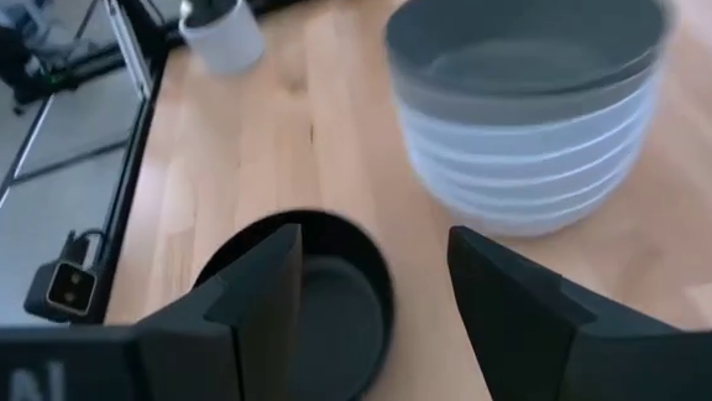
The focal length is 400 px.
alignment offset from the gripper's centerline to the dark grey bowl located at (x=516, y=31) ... Right by 11.9 cm; up by 5.4 cm.
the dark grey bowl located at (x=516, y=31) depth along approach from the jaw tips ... 22.8 cm.
